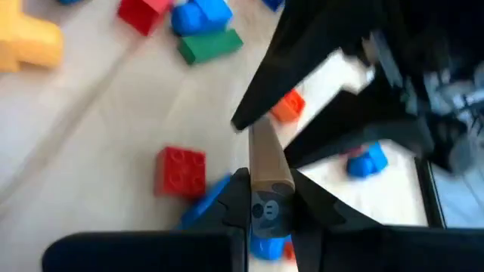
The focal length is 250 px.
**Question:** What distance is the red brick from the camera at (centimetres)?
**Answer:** 16.2

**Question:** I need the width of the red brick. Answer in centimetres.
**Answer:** 3.4

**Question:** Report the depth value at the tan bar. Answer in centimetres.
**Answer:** 10.0

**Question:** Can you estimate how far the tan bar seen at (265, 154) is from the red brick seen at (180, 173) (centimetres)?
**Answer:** 8.2

